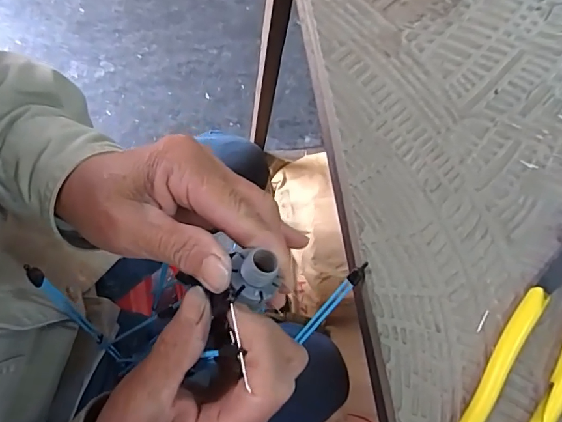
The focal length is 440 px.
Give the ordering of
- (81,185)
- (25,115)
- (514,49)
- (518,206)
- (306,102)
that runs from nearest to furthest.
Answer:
(81,185) < (25,115) < (518,206) < (514,49) < (306,102)

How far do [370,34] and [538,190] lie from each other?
16.2 centimetres

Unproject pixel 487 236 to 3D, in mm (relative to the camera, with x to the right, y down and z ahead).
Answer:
(137, 19, 309)

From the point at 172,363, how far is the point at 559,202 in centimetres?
28.4

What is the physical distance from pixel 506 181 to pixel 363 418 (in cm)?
62.0

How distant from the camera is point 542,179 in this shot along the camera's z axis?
32.7 centimetres

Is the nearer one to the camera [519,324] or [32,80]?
[32,80]

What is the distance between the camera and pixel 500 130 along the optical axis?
0.334 metres

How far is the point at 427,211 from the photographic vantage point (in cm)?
30.8

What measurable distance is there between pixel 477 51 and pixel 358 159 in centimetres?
12.9

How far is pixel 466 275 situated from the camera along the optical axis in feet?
0.975

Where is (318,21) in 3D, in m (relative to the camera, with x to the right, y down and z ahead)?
(0.026, -0.140, 0.343)

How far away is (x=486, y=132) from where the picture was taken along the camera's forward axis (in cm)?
33.2

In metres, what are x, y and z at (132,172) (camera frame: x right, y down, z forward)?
(-0.069, -0.017, 0.196)

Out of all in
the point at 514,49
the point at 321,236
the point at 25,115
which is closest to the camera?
the point at 25,115

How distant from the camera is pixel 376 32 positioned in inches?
13.52

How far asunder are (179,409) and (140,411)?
18mm

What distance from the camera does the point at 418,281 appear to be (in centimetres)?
29.2

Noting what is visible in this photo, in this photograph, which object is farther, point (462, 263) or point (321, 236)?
point (321, 236)

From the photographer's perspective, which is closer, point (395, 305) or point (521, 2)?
point (395, 305)

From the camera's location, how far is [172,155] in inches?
7.70

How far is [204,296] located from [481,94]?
0.263 metres

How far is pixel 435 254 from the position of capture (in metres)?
0.299
